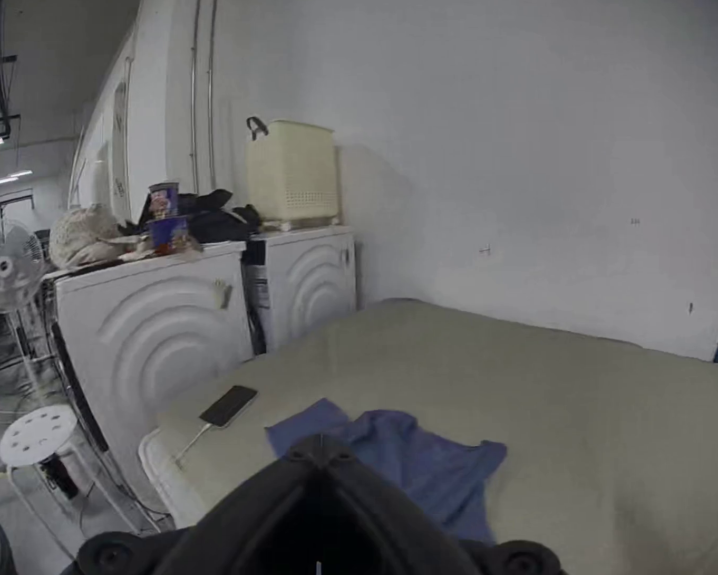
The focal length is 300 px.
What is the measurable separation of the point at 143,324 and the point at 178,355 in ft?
0.46

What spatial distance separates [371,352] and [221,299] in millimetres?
471

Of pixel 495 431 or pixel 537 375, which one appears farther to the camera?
pixel 537 375

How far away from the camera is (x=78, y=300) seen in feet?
1.51

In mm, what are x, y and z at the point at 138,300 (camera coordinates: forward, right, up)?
(595, -535, -22)

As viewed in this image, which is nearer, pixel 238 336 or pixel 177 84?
pixel 238 336

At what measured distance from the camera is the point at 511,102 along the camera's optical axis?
994mm

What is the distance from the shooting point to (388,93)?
49.98 inches

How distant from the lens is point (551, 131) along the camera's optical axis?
939 mm

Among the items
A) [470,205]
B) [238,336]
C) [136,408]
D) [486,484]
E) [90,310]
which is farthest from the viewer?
[470,205]

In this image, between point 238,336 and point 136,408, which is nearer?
point 136,408

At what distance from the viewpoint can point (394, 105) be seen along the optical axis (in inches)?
50.15

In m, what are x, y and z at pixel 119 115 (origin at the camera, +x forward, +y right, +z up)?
(1.689, -1.924, 1.521)

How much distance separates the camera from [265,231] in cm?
125.9

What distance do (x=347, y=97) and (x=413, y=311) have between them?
45.26 inches

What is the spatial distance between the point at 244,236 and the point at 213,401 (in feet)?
1.82

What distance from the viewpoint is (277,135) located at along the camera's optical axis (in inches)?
44.24

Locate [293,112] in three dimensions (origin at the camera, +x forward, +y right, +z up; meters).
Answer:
(1.591, -0.363, 1.070)

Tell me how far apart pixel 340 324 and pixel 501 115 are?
3.534 feet

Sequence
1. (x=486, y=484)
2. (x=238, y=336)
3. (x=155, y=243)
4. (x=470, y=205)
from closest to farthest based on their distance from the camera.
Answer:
(x=486, y=484), (x=155, y=243), (x=238, y=336), (x=470, y=205)

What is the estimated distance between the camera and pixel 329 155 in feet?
4.52

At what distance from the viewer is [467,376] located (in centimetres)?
71.5

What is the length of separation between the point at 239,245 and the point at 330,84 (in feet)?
3.83
